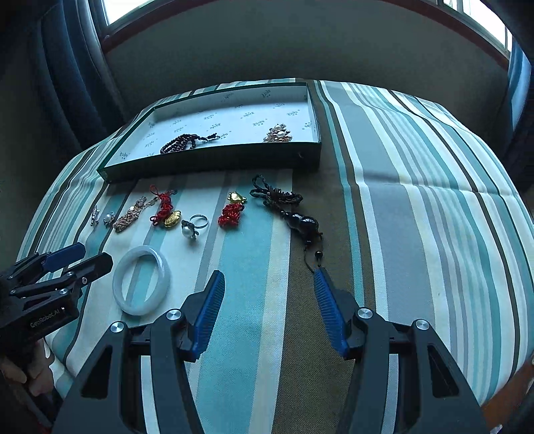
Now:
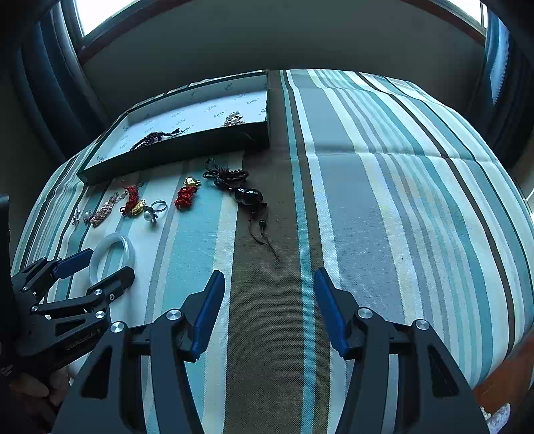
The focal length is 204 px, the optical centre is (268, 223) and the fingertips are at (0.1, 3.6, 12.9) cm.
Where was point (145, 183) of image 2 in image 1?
[178, 191]
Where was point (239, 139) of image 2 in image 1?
[289, 157]
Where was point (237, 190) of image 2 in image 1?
[292, 216]
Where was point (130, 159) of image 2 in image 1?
[160, 161]
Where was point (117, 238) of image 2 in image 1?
[148, 251]
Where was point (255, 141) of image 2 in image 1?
[306, 161]
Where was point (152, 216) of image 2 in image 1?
[192, 233]
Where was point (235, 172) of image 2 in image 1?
[286, 194]
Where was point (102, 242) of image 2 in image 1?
[130, 254]
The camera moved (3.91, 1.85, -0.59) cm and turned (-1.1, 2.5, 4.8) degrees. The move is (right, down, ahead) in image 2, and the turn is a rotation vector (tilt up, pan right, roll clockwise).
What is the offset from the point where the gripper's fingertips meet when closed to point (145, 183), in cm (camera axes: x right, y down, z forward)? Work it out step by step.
In image 1: (178, 191)
Lens distortion: too large to triangulate
Estimated depth ≈ 22.3 cm
Right of the camera ≈ -15.7 cm
Down from the camera ≈ -5.2 cm
Offset = (right, down, depth) − fingertips = (-15.7, -5.2, 22.3) − (0.1, 3.6, 12.9) = (-15.8, -8.8, 9.4) cm
Between the fingers? no
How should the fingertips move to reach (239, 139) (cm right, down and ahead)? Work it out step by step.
In image 1: (289, 157)
Lens distortion: too large to triangulate
Estimated depth ≈ 20.9 cm
Right of the camera ≈ -3.2 cm
Down from the camera ≈ -9.3 cm
Offset = (right, down, depth) − fingertips = (-3.2, -9.3, 20.9) − (0.1, 3.6, 12.9) = (-3.3, -12.9, 8.0) cm
Between the fingers? no
